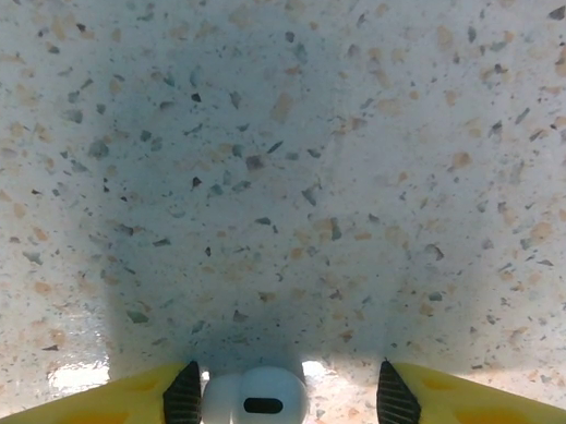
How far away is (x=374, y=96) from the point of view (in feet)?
0.264

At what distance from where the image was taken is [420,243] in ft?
0.290

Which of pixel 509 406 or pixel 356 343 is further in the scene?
pixel 356 343

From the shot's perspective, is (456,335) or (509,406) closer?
(509,406)

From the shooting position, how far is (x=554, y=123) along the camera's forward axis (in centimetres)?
8.4

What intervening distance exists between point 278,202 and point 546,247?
0.059 meters

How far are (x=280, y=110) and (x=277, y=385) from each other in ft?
0.174

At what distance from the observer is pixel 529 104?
8.3 cm

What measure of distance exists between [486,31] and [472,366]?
0.072 metres

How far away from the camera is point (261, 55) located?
7.7cm

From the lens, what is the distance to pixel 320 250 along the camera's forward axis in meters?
0.087

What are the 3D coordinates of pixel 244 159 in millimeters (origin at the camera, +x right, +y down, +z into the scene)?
(-7, -10, 82)

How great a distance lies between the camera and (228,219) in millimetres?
84

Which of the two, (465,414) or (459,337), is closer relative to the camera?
(465,414)

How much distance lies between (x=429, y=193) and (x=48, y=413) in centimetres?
7.8

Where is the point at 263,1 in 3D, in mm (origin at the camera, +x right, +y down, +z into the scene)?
(-3, -37, 75)

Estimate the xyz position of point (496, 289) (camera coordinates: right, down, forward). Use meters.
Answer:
(0.047, 0.017, 0.092)

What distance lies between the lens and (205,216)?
84 mm

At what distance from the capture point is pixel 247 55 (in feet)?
0.253

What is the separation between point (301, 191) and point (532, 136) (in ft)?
0.154

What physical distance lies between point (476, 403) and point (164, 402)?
0.170ft
